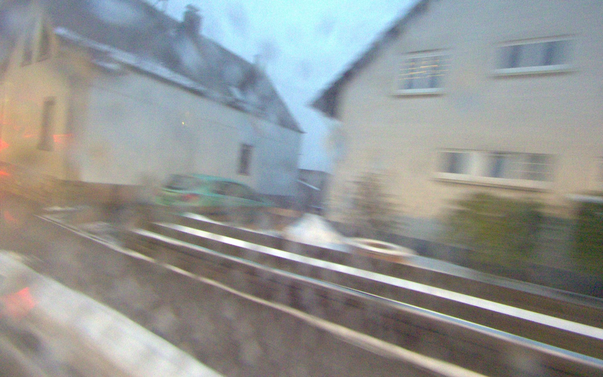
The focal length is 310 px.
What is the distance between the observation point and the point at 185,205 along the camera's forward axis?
24.5ft

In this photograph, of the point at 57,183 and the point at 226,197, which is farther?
the point at 57,183

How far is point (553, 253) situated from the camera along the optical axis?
23.5 ft

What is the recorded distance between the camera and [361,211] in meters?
8.01

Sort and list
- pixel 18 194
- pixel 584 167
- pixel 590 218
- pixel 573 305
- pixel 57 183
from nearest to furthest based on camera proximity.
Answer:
pixel 590 218 < pixel 573 305 < pixel 584 167 < pixel 57 183 < pixel 18 194

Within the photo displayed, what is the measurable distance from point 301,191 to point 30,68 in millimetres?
13970

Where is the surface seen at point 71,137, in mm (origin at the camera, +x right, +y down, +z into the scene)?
(-6925, -1707, 9259)

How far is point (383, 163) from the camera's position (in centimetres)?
940

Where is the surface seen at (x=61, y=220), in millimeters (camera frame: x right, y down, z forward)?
(-6174, 567, 7921)

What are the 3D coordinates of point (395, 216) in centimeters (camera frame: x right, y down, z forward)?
(275, 56, 914)

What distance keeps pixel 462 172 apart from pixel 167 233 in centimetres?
737

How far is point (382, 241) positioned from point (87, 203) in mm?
9197

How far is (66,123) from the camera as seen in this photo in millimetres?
9143

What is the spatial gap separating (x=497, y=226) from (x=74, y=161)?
37.0 feet

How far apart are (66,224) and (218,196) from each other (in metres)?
3.54

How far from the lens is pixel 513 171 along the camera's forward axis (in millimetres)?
7706

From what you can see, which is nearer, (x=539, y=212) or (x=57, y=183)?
(x=539, y=212)

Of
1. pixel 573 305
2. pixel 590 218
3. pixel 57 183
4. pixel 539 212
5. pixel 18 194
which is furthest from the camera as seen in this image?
pixel 18 194

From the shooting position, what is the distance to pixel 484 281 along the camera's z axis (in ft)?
19.8

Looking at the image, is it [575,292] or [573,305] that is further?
[575,292]

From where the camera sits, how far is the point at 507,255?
5.91 metres

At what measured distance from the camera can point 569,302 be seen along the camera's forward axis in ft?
18.0

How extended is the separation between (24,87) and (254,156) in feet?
30.5
